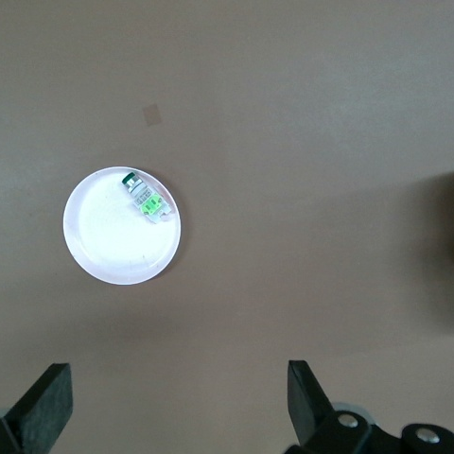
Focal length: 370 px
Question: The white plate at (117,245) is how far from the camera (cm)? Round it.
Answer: About 59cm.

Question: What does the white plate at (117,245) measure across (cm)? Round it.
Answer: About 18cm.

